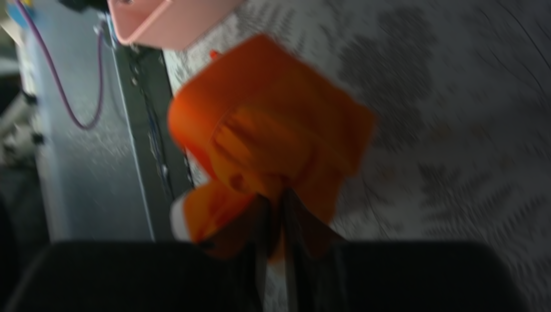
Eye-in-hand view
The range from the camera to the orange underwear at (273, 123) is 13.3 cm.
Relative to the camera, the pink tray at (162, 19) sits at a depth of 31.9 cm.
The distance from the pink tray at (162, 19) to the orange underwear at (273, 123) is 26.9 cm.
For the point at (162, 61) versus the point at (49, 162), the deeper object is the point at (49, 162).
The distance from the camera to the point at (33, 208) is 77.1 cm.
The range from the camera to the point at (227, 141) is 12.8 cm.
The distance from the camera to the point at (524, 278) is 21.7 cm.
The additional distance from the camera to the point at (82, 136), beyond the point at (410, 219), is 33.4 cm.
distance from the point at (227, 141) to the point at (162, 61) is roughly 37.9 cm
